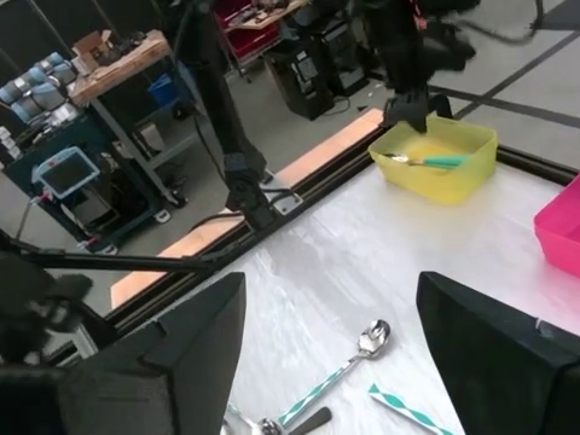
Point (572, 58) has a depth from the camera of 220.7 cm.
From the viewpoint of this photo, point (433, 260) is 54.8 cm away.
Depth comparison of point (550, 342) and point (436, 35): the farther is point (436, 35).
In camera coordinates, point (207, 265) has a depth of 72.6 cm.
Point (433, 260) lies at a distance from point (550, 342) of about 50.9 cm.
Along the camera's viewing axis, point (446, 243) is 56.1 cm out.
